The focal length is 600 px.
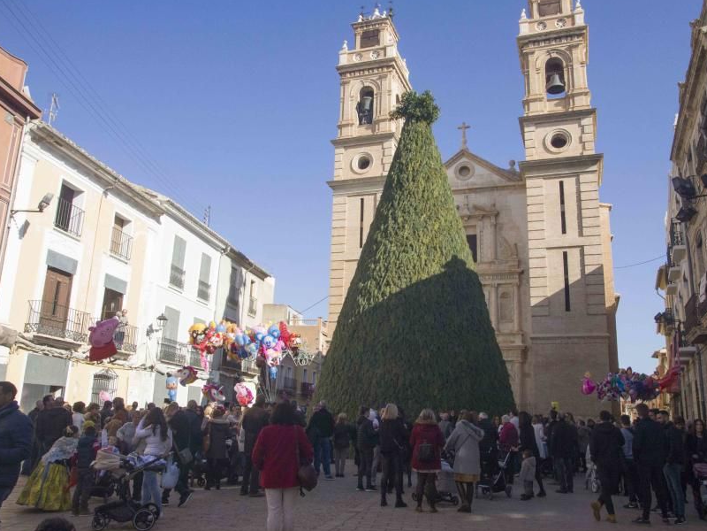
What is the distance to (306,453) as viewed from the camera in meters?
6.12

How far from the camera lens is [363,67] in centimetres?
3233

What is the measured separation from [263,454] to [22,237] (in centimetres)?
1345

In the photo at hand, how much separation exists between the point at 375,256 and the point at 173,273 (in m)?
10.1

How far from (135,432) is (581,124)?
25.1 m

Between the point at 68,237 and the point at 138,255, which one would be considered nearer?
the point at 68,237

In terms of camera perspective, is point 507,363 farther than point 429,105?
Yes

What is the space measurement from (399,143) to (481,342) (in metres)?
7.11

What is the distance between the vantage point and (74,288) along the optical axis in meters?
18.7

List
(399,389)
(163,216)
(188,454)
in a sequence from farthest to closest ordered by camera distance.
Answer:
1. (163,216)
2. (399,389)
3. (188,454)

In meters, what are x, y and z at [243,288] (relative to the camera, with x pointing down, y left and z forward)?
(1.19, 5.57, 30.78)

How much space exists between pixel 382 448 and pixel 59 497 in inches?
179

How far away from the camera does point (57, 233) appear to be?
17.9 meters

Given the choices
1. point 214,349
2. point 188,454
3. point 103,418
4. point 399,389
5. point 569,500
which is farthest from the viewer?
point 214,349

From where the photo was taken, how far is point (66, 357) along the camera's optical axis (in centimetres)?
1777

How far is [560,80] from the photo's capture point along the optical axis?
28625 millimetres

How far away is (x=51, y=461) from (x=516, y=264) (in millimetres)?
23164

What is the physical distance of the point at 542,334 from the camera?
25.5m

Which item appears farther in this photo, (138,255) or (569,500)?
(138,255)

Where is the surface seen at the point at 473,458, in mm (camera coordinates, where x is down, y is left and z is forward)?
(2895, -1798, 8907)

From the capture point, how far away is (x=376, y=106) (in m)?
31.7

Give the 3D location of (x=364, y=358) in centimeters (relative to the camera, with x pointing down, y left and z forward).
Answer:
(256, -31, 1648)

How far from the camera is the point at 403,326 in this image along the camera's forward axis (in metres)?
16.4
